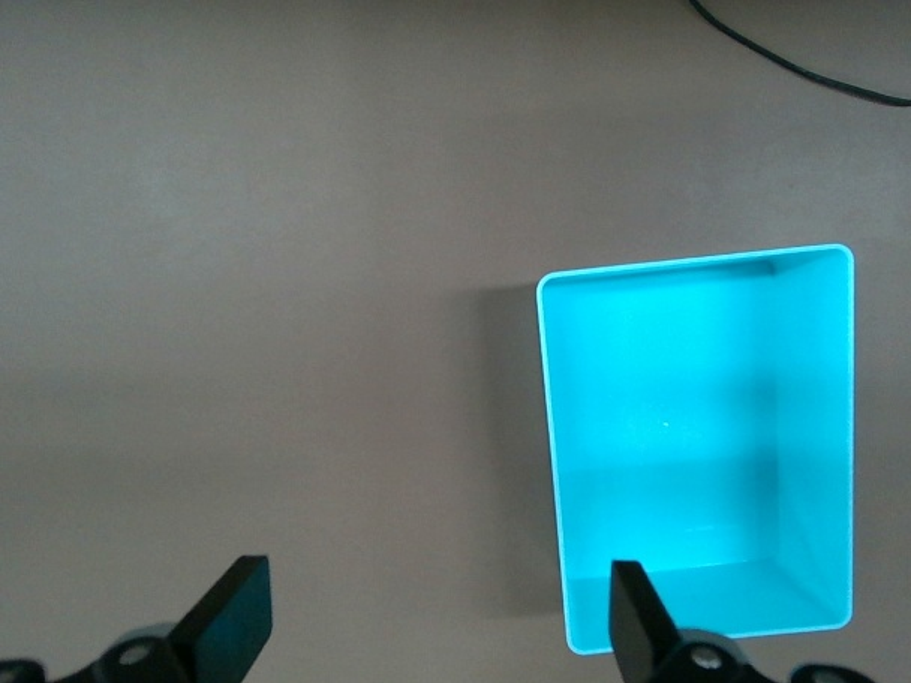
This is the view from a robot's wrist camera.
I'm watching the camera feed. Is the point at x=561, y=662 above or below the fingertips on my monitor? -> below
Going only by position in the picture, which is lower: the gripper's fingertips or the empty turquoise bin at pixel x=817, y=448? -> the gripper's fingertips
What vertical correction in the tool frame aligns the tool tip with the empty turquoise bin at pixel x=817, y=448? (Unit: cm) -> down 5.2
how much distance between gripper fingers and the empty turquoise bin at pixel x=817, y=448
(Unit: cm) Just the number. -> 44.2
